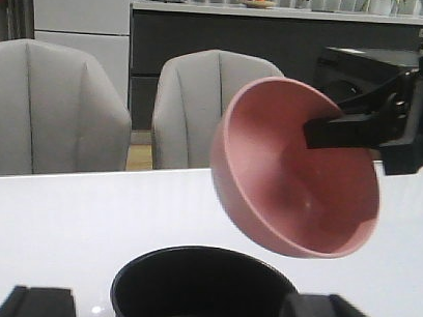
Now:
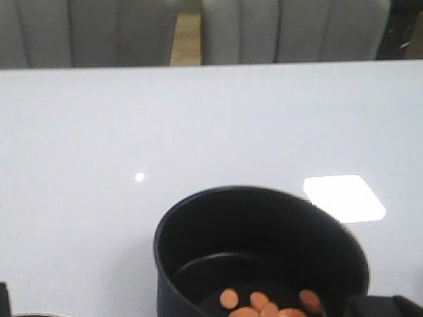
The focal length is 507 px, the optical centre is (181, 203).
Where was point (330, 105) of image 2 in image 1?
hidden
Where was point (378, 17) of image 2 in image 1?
hidden
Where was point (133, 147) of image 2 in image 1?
[91, 234]
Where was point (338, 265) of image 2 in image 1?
[278, 308]
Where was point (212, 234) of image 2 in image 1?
[165, 295]
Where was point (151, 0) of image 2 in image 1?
[107, 123]
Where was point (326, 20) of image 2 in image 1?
hidden
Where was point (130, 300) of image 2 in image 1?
out of view
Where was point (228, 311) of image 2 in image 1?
out of view
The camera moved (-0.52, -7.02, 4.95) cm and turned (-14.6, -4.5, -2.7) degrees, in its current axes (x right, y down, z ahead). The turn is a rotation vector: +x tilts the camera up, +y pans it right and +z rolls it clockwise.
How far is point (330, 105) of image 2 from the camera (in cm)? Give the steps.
Same point in image 1: hidden, so can't triangulate
Depth ≈ 78.8 cm
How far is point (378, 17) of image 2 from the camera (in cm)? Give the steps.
Same point in image 1: hidden, so can't triangulate
Depth ≈ 122.9 cm
